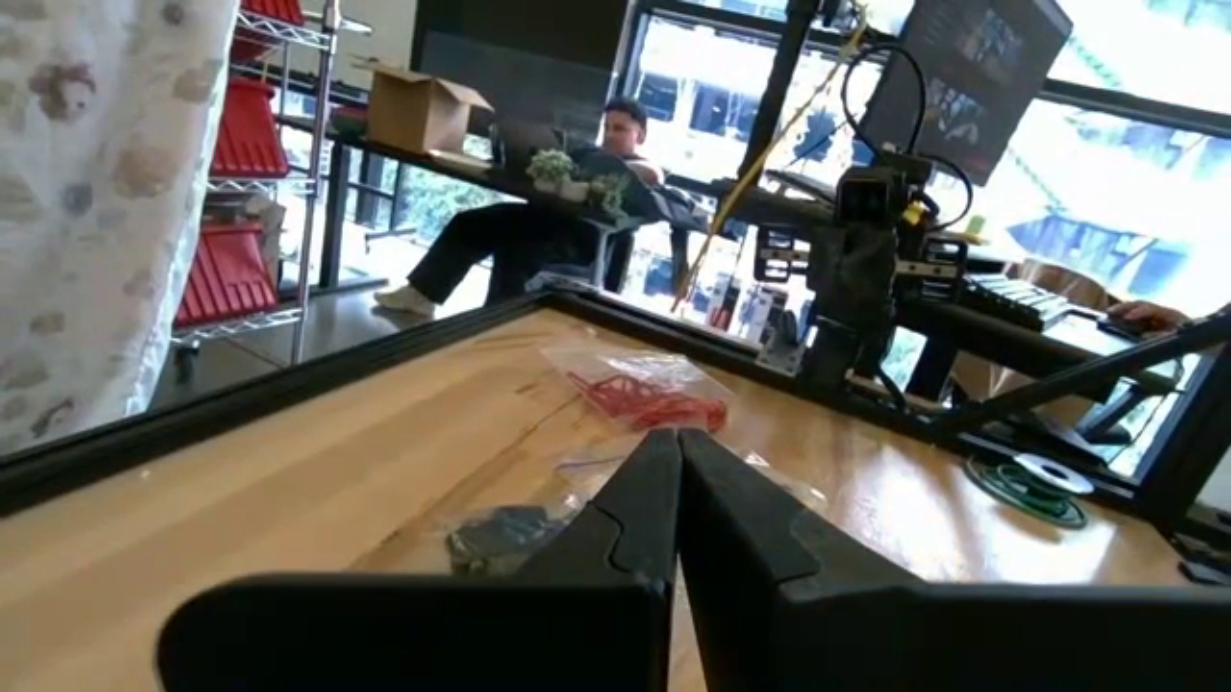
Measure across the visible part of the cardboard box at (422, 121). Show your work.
Real span: about 27.4 cm
Opposite edges: (415, 152), (433, 78)
Span in the image = sqrt((433 - 415)^2 + (152 - 78)^2) = 76 px
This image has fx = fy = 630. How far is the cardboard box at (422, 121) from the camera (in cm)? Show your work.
Distance = focal length * real span / span in the image = 630 * 27.4 / 76 = 227.1 cm
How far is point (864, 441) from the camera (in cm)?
62.1
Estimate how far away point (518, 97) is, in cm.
279.5
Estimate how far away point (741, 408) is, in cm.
63.0
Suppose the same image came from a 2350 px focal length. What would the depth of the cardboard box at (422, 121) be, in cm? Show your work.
Distance = focal length * real span / span in the image = 2350 * 27.4 / 76 = 847.2 cm
